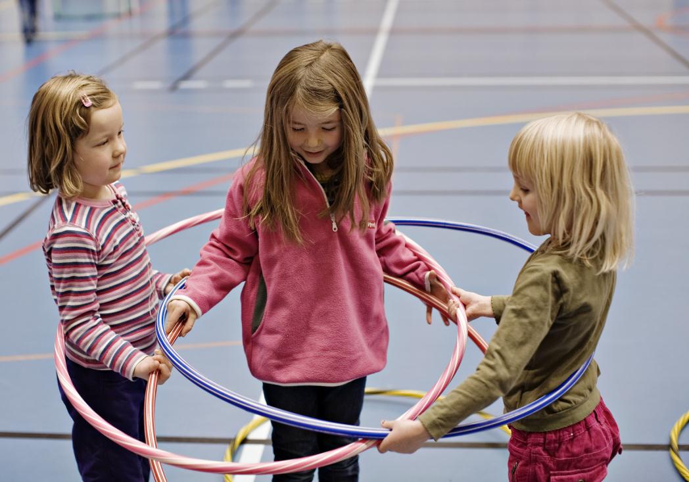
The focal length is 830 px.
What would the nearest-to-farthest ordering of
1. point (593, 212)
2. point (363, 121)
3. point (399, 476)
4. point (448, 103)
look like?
1. point (593, 212)
2. point (363, 121)
3. point (399, 476)
4. point (448, 103)

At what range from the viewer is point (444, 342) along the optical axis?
3.93 meters

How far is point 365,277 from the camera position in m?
2.38

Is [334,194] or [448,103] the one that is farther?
[448,103]

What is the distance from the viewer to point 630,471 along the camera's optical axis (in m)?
3.02

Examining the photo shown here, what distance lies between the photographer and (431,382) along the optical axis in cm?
362

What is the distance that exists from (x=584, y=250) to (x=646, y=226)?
341 cm

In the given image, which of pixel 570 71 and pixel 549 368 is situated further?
pixel 570 71

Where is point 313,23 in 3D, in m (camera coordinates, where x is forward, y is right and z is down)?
(11.51, -0.42, -3.01)

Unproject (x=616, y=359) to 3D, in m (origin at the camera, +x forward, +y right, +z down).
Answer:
(3.73, 1.22, 0.53)

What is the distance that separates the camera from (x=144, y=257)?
2.47 m

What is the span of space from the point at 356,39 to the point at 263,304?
8.63 meters

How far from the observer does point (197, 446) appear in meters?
3.21

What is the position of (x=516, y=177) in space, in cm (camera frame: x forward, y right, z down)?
(206, 43, -16)

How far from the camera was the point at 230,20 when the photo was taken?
12375 mm

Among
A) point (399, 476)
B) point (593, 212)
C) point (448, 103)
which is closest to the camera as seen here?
point (593, 212)

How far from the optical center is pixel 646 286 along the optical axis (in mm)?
4395

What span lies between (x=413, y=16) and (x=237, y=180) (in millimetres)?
10607

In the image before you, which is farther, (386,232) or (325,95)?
(386,232)

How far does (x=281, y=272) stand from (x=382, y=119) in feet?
16.9

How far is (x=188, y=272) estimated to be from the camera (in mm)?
2621

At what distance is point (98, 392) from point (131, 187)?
3.68 meters

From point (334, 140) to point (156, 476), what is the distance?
3.36ft
